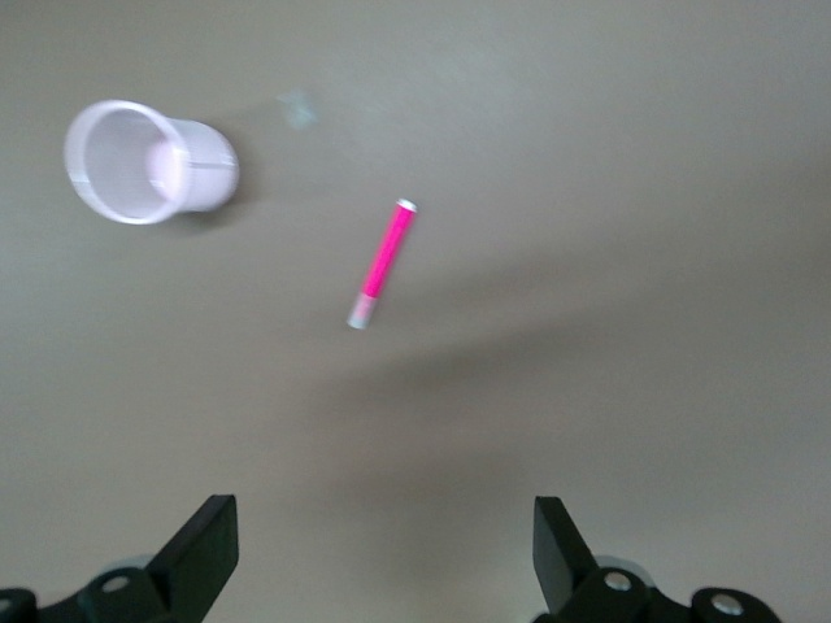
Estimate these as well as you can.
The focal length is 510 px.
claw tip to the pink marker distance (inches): 13
